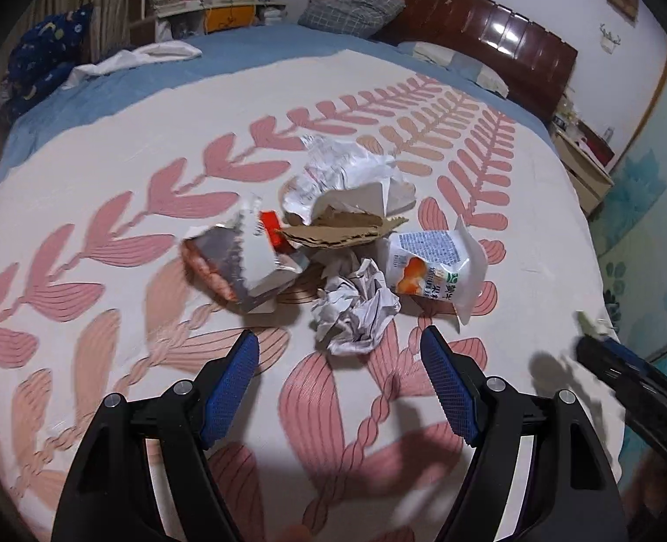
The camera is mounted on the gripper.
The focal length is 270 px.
farther from camera (pixel (126, 160) vs pixel (251, 212))	pixel (126, 160)
crumpled white paper ball position in the image	(356, 312)
depth reading for the bedspread at (119, 204)	0.186 metres
